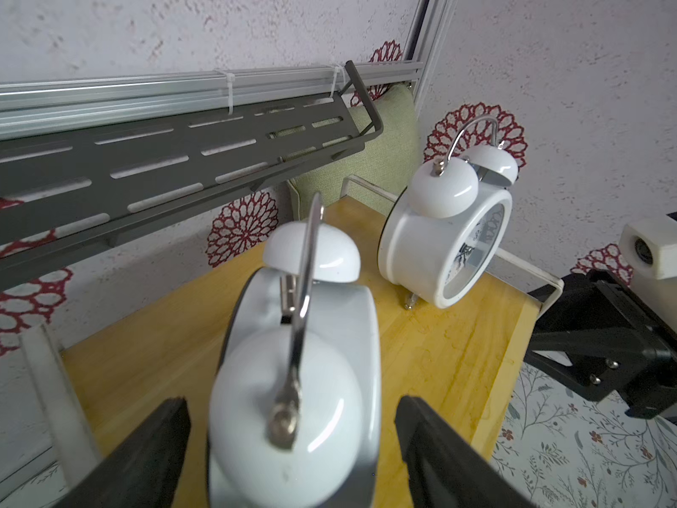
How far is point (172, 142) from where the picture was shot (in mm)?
253

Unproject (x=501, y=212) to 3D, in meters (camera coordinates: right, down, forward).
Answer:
(0.104, -0.026, 0.202)

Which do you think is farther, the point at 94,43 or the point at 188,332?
the point at 94,43

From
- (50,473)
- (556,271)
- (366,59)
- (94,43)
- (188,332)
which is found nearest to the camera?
(188,332)

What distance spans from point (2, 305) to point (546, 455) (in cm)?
77.9

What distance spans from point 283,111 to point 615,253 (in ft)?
2.196

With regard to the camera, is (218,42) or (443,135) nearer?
(218,42)

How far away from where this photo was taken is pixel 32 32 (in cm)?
18.7

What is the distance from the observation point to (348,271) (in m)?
0.105

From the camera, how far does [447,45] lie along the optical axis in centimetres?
63.0

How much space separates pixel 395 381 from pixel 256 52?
0.375 metres

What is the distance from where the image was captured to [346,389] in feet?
0.240

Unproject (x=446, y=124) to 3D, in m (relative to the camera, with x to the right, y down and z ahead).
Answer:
(0.243, -0.280, 0.695)

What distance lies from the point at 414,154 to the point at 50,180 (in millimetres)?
623

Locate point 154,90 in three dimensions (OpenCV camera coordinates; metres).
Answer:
(-0.169, -0.140, 0.237)

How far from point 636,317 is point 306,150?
0.353 meters

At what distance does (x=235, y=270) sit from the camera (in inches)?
8.39

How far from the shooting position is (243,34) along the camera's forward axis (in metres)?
0.317

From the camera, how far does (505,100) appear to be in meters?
0.615

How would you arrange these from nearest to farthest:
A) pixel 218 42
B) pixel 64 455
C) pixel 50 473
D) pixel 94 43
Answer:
pixel 64 455 < pixel 94 43 < pixel 218 42 < pixel 50 473

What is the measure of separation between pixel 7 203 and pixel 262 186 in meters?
0.212

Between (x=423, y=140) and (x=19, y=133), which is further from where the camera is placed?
(x=423, y=140)

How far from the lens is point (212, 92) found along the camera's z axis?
10.95 inches
